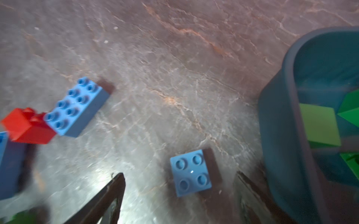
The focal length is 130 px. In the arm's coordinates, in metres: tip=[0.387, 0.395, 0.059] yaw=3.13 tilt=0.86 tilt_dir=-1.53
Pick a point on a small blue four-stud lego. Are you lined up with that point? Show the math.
Small blue four-stud lego: at (190, 173)
Where the gripper would land, going straight down: (177, 177)
Offset right in the picture ≈ 0.012 m
Offset up in the picture ≈ 0.004 m
Picture right, in the arm's axes = (cos(yaw), sin(yaw)) = (cos(3.13), sin(3.13)) = (-1.000, 0.012)
Picture up, in the arm's axes = (-sin(yaw), cos(yaw)) = (-0.012, -1.000)
Move = offset right · picture right + offset up · picture up = 0.012 · (-1.000, 0.012) + 0.004 · (-0.012, -1.000) = (-0.012, -0.004) m
New position = tip + move = (0.387, 0.395) + (-0.012, -0.004) = (0.375, 0.391) m
Distance to move = √((-0.012)² + (-0.004)²) = 0.013 m
Lined up (within 0.02 m)? 0.013 < 0.02, so yes
